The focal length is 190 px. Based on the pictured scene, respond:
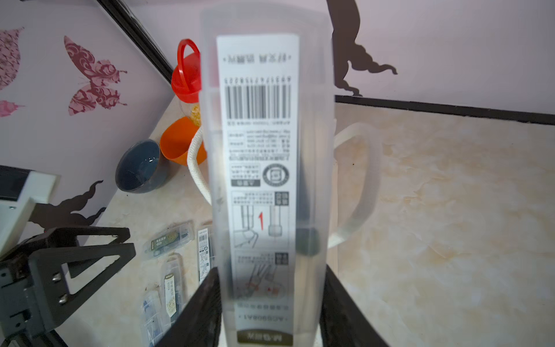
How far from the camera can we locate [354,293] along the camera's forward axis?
0.336m

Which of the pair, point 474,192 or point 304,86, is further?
point 474,192

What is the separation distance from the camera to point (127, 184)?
1.744ft

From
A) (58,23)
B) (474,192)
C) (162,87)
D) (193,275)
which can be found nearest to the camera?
(474,192)

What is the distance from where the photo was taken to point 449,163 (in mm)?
376

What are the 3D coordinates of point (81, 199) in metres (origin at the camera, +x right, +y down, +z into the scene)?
(-0.552, 0.083, 0.566)

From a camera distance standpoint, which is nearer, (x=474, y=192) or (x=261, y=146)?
(x=261, y=146)

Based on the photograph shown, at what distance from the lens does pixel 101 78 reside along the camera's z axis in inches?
21.89

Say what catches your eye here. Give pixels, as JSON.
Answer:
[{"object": "clear compass case", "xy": [264, 149]}]

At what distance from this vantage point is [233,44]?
0.198 feet

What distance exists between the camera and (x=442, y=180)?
36.8 cm

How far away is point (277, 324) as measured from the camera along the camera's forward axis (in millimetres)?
82

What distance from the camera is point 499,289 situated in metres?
0.292

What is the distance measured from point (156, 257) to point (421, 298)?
0.522 metres

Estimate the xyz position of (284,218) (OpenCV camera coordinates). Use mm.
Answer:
(5, 17, 73)

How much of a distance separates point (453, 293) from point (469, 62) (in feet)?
1.237

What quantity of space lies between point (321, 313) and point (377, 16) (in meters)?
0.451

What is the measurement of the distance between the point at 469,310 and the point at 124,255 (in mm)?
485
